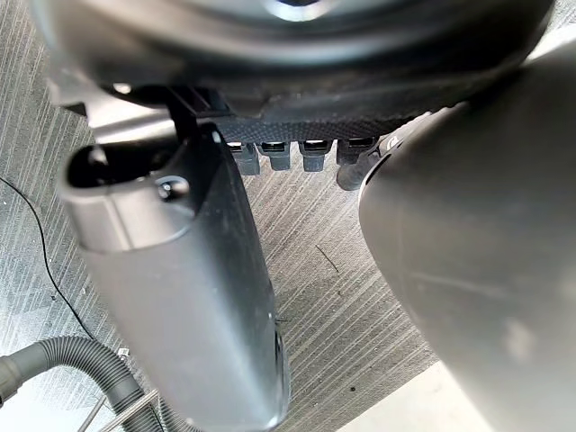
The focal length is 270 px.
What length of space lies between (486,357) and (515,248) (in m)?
0.030

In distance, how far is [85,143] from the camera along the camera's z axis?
0.745 metres

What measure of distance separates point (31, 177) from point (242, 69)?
1120 millimetres

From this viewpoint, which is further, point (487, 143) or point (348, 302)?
point (348, 302)

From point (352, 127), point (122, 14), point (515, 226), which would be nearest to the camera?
point (122, 14)

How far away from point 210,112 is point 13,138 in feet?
3.730

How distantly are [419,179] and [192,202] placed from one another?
0.073 metres

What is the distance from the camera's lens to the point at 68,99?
0.156 feet

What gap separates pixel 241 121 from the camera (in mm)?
74

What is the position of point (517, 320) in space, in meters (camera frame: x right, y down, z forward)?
(0.051, 0.023, 0.062)

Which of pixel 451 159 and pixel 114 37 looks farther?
pixel 451 159

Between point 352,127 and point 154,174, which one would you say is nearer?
point 154,174

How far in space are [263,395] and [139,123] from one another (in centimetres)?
6.4

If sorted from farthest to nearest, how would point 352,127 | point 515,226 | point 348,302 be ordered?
point 348,302
point 352,127
point 515,226

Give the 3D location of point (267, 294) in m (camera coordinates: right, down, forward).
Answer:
(-0.007, 0.021, 0.076)

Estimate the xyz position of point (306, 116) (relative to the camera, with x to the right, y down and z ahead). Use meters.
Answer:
(0.003, -0.024, 0.063)

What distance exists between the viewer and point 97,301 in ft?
2.860

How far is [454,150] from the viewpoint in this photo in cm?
10.3

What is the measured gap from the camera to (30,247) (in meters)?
0.904

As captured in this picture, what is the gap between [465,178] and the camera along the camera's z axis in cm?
9.3

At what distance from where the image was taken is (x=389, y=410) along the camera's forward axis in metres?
0.677

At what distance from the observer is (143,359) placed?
5.3 cm

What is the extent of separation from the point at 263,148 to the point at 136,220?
84 millimetres
